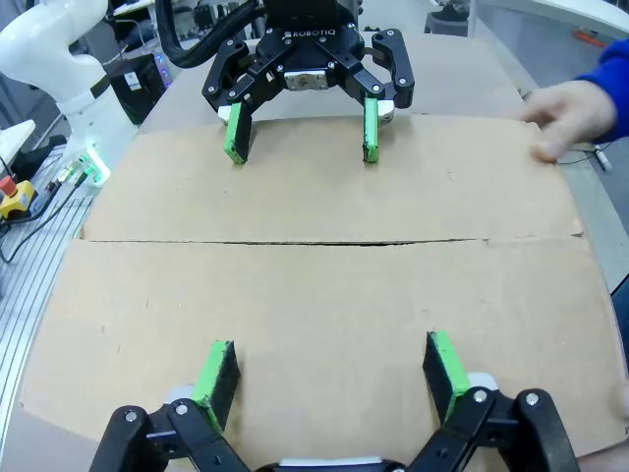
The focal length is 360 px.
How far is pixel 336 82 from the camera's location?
9.96 inches

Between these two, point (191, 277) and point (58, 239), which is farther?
point (58, 239)

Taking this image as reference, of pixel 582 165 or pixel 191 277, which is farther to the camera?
pixel 582 165

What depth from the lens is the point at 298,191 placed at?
0.226 metres

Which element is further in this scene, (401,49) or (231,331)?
(401,49)

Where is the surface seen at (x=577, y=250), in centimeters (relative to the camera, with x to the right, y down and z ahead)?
(16.1, 0.3, 17.7)

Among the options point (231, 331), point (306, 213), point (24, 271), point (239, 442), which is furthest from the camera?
point (24, 271)

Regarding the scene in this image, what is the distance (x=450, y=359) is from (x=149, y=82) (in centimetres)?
221.1

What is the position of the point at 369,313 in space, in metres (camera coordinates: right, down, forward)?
(0.027, 0.034, 0.173)

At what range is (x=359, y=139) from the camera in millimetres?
250

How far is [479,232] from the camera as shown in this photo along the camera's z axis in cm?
19.3

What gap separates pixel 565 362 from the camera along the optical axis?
0.128m

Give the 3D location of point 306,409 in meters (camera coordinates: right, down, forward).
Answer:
(-0.004, 0.073, 0.147)

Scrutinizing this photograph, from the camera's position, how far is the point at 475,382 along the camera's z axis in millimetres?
103

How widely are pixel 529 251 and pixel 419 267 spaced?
0.229ft

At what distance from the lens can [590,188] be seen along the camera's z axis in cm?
136.5

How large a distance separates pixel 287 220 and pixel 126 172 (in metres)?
0.153

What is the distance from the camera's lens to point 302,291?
7.23 inches

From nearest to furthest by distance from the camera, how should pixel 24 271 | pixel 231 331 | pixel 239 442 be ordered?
pixel 239 442 < pixel 231 331 < pixel 24 271

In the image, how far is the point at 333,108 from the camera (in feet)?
1.498

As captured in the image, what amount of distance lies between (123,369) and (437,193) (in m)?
0.211

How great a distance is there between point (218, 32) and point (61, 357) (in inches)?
11.20

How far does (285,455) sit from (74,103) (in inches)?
25.68
